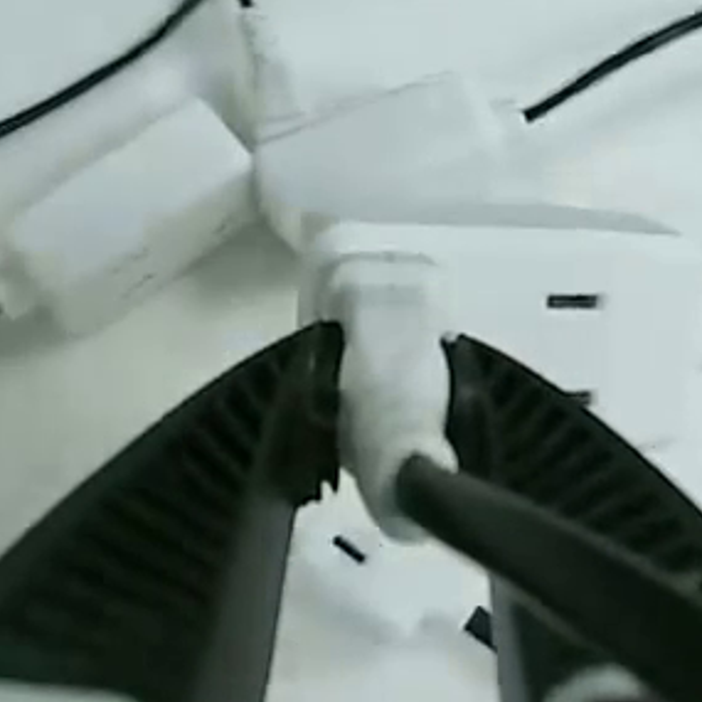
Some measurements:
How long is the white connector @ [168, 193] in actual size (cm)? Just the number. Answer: 6.0
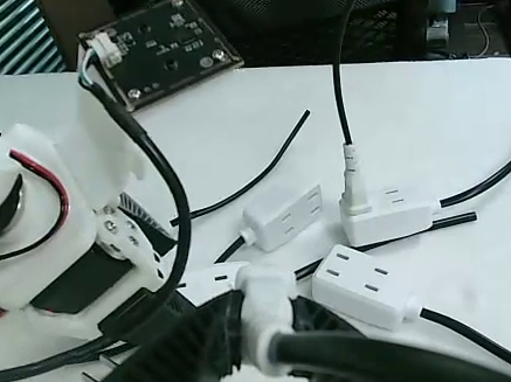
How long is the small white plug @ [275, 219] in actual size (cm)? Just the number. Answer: 5.2
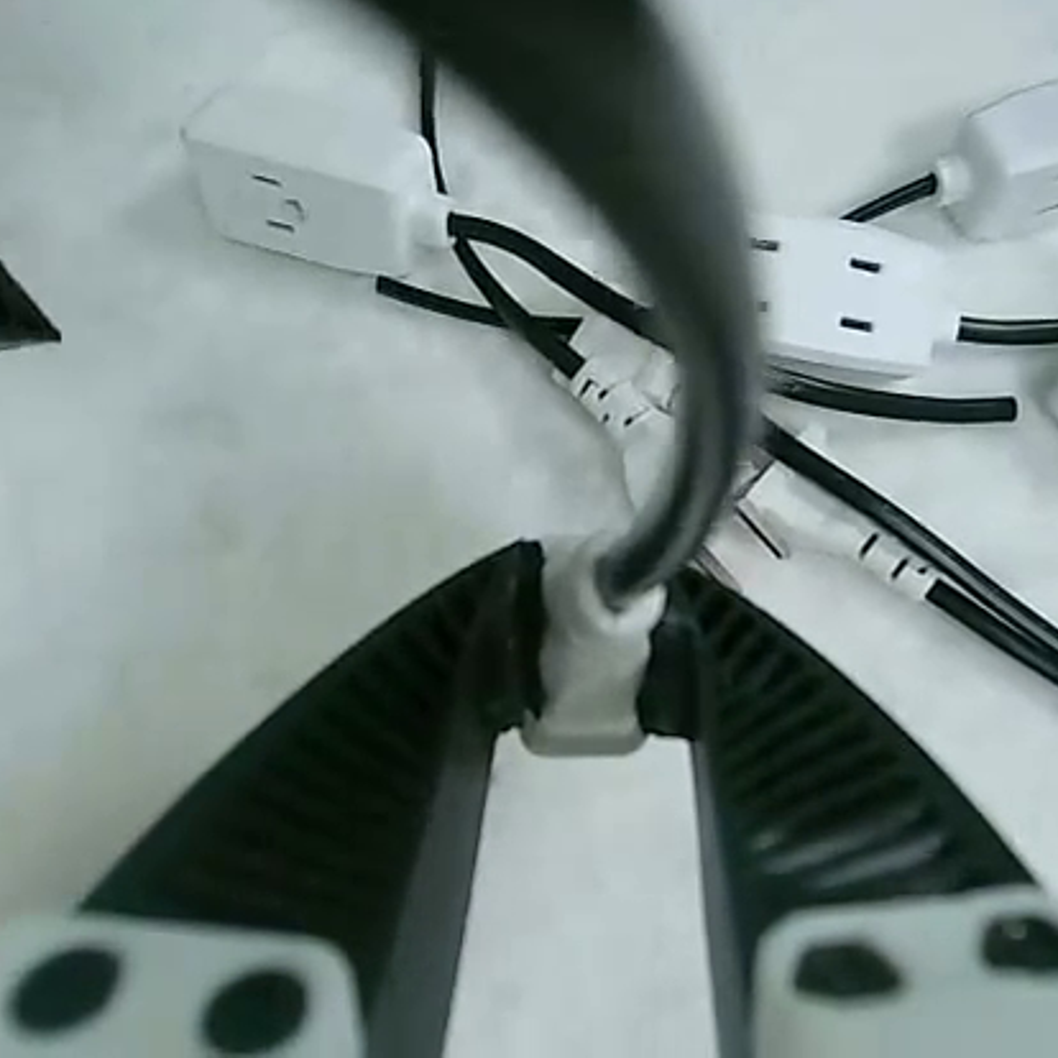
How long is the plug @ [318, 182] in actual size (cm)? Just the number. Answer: 5.2
